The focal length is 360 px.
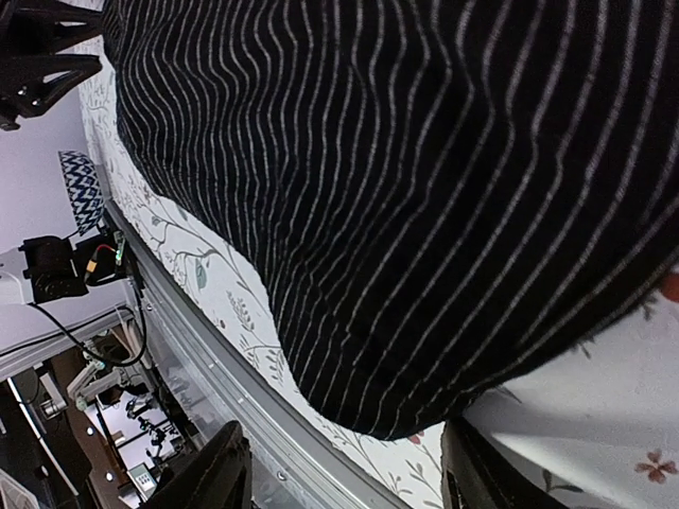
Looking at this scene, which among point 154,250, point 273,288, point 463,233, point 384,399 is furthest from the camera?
point 154,250

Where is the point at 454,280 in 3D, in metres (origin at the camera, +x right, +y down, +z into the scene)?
(0.022, 0.005, 0.068)

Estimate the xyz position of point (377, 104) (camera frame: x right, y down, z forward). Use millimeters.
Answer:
(7, -29, 68)

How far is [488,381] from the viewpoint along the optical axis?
6.9cm

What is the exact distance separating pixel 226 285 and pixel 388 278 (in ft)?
0.406

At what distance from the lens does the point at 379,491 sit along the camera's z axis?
0.151m

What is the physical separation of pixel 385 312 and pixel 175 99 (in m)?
0.102

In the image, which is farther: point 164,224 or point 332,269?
point 164,224

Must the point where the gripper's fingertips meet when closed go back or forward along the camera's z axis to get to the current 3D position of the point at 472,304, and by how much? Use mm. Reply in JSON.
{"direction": "back", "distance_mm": 27}

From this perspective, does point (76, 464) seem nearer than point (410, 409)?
No

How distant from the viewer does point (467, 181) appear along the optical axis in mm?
62

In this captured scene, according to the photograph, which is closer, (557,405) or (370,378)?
(557,405)

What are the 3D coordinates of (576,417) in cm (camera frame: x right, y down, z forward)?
(5.2, 3.7, 6.3)

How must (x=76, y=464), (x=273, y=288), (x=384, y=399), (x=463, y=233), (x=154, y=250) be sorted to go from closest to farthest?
(x=463, y=233), (x=384, y=399), (x=273, y=288), (x=154, y=250), (x=76, y=464)

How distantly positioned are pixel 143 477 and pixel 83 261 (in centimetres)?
356.6

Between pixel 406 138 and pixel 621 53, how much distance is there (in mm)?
42

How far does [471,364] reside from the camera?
0.227 ft

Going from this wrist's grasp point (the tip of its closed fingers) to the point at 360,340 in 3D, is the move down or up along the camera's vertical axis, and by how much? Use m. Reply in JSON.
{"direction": "up", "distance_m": 0.031}

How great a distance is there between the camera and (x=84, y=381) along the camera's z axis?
1.041 meters

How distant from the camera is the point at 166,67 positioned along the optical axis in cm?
10.5

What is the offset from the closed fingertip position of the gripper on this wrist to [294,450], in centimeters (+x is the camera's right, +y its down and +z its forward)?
(-3.2, 7.8, 12.0)

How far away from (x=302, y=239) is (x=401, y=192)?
0.122 ft

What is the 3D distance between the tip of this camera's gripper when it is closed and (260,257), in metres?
0.064

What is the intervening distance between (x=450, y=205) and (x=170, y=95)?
0.106m

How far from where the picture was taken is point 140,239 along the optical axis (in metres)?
0.378

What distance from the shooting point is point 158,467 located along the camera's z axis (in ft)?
9.407

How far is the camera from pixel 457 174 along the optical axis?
62 mm
